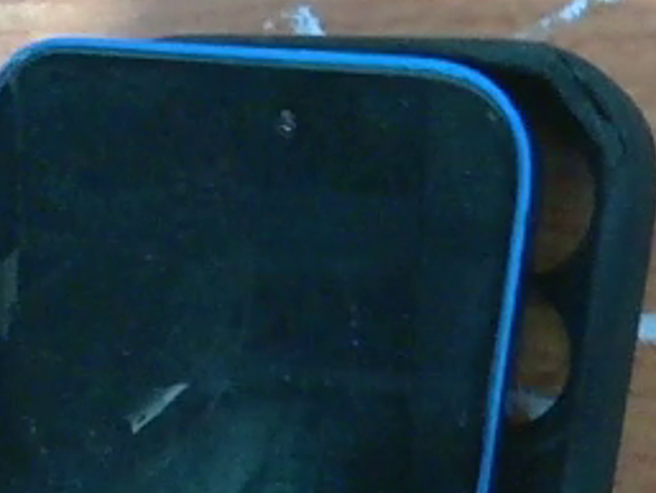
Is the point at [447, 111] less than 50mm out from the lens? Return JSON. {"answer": false}
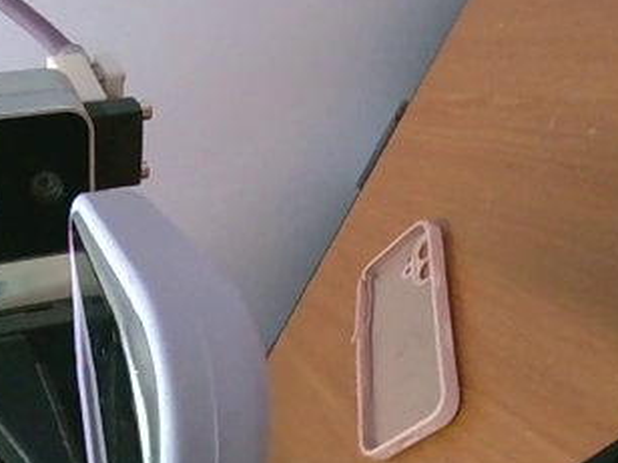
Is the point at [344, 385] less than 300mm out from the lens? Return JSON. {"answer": false}
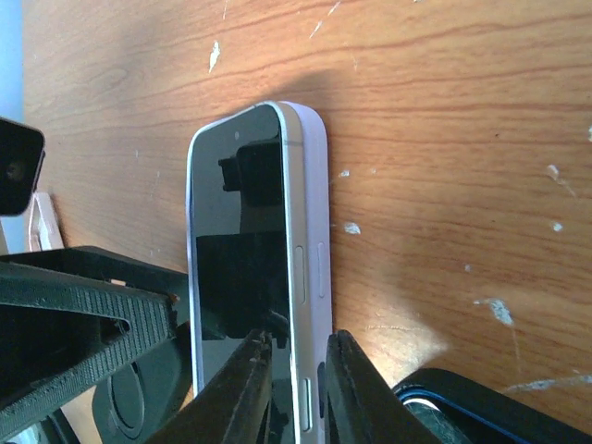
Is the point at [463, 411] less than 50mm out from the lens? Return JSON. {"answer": false}
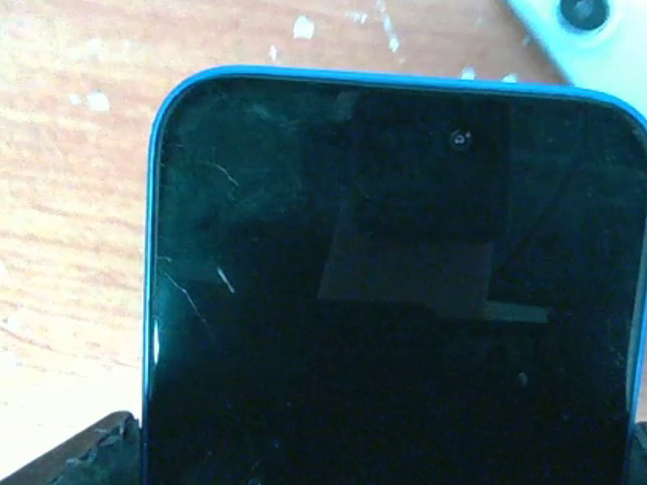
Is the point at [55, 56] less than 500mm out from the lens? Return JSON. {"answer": true}
